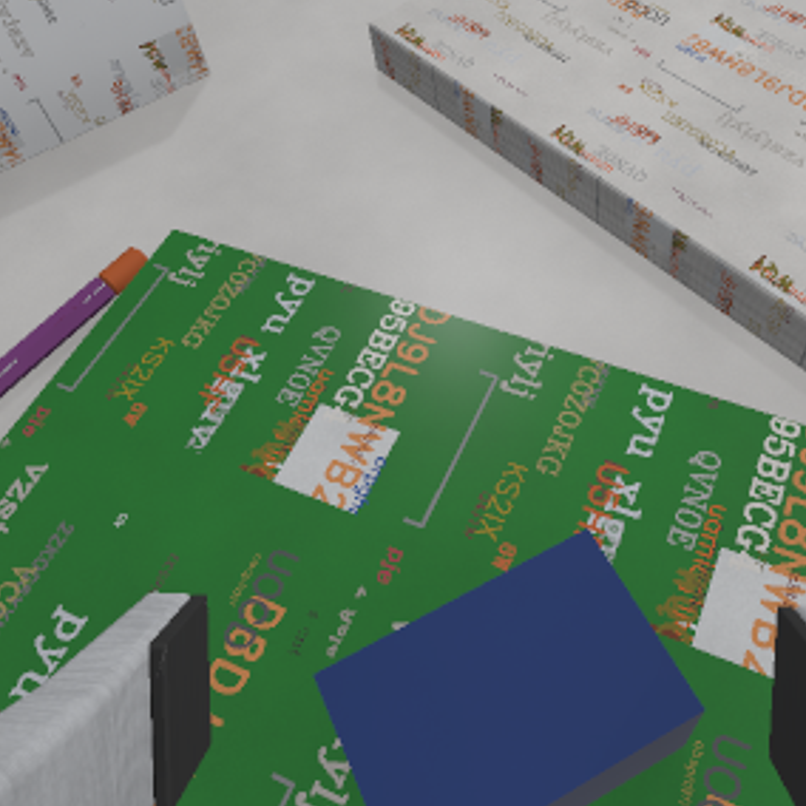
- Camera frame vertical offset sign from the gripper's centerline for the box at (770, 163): Up.
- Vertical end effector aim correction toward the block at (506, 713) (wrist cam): Down.
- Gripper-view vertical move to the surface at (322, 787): Down.
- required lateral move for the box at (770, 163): Right.
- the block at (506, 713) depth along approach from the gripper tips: 0.8 cm.
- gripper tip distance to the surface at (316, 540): 7.0 cm.
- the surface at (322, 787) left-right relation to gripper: Left.
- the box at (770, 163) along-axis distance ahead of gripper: 14.2 cm.
